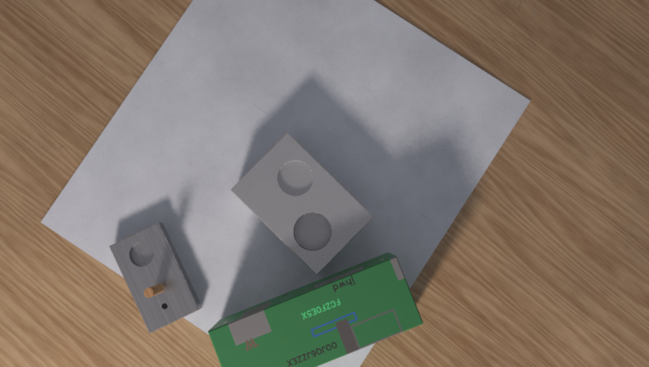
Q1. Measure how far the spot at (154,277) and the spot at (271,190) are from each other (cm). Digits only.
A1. 10.9

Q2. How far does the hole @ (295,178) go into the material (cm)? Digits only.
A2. 0.3

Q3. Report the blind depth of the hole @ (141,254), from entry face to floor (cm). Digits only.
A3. 0.5

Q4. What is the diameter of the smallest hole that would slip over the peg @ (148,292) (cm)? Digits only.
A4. 0.7

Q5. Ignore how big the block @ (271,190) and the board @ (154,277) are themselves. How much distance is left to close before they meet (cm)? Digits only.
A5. 6.0

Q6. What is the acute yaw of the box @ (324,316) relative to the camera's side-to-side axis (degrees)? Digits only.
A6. 22

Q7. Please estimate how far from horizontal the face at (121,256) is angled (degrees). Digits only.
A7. 0

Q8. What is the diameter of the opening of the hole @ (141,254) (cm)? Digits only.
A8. 1.8

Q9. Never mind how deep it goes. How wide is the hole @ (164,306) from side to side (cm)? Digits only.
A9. 0.4

